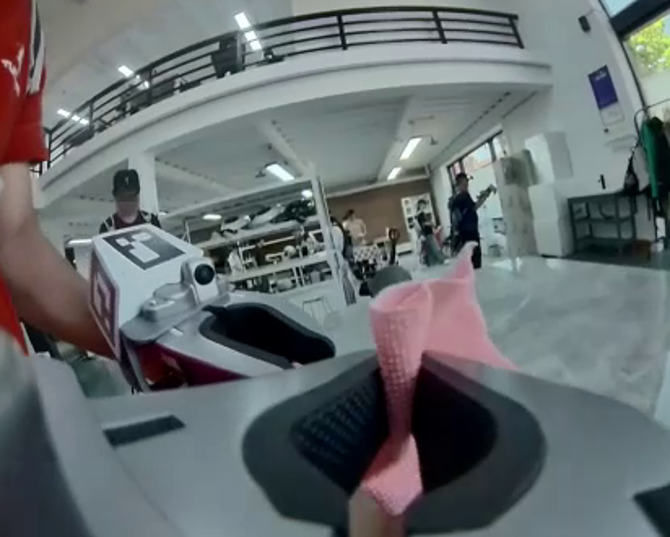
Prompt: How far back from the lens is the surface at (358, 75)?
Options: 25 ft | 7 ft | 13 ft
Response: 7 ft

Prompt: Estimate the distance from the camera to the surface at (223, 49).
Options: 5 ft | 8 ft | 3 ft
Response: 8 ft

Prompt: From the camera, how far is the surface at (487, 78)?
Options: 13 ft | 6 ft
Response: 6 ft

